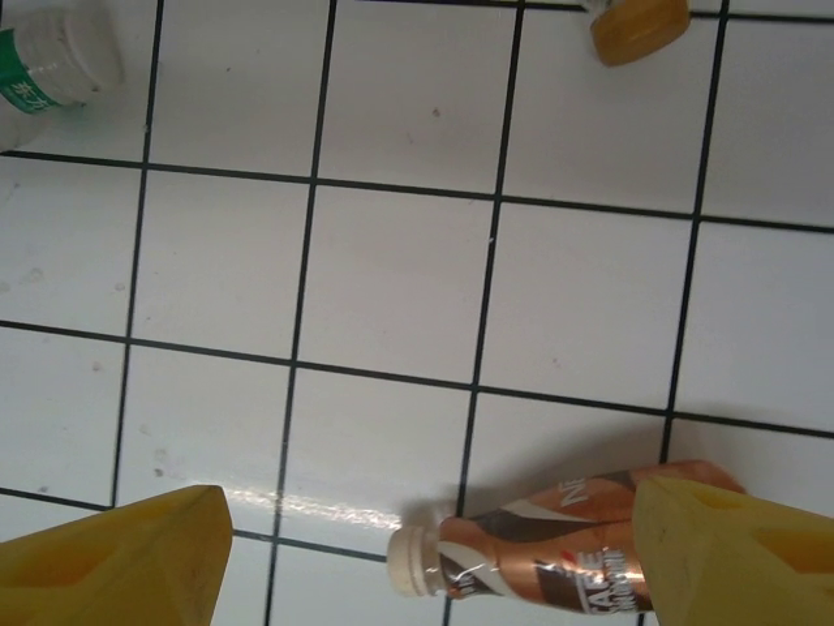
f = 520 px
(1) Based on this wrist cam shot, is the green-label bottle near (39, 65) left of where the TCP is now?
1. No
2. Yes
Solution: 2
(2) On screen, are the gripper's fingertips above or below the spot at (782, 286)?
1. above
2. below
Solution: 2
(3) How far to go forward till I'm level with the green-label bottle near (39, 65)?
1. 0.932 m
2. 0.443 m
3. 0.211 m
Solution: 3
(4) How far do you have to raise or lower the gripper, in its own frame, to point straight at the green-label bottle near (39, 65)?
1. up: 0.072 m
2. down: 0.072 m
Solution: 1
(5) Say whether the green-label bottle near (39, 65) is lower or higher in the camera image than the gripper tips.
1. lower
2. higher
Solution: 2
